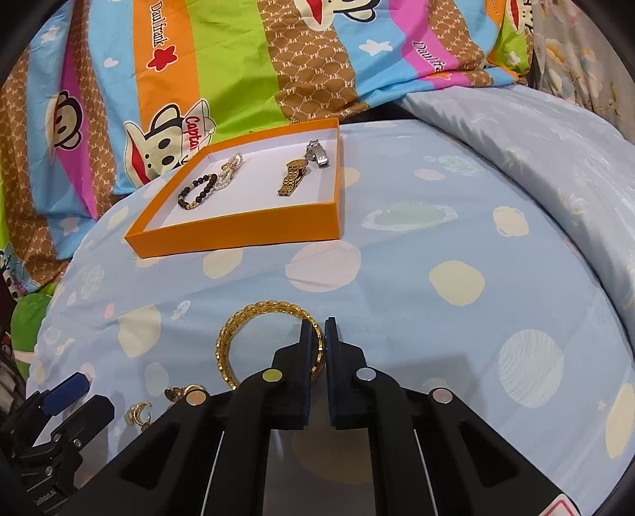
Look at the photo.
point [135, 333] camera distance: 15 centimeters
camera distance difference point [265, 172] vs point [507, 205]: 10 centimeters
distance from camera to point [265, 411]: 6 centimeters
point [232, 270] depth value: 17 centimeters
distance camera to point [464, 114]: 24 centimeters
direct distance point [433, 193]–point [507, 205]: 7 centimeters
